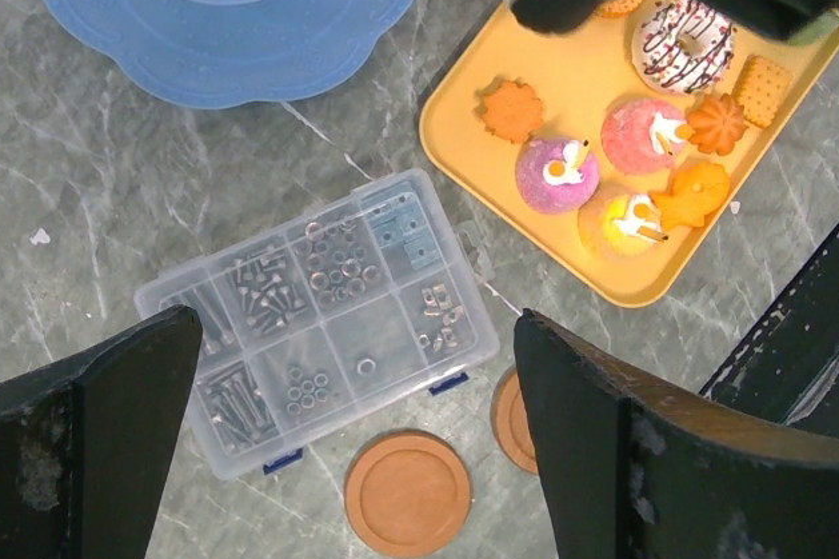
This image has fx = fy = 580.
Q: If the orange square biscuit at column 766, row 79 shifted slightly left in the frame, would the horizontal distance between the orange square biscuit and the pink doughnut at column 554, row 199 shrink?
A: yes
Q: From the camera's viewpoint, would 'go right of the orange square biscuit' be a good hint for finding the pink doughnut?
A: no
Q: Is the yellow tray at column 576, row 70's pixel x-coordinate less than half the image width?
A: no
Q: Suppose a camera move to centre the yellow tray at column 576, row 70 is too large. Which side of centre will the yellow tray at column 576, row 70 end up on, left or right?
A: left
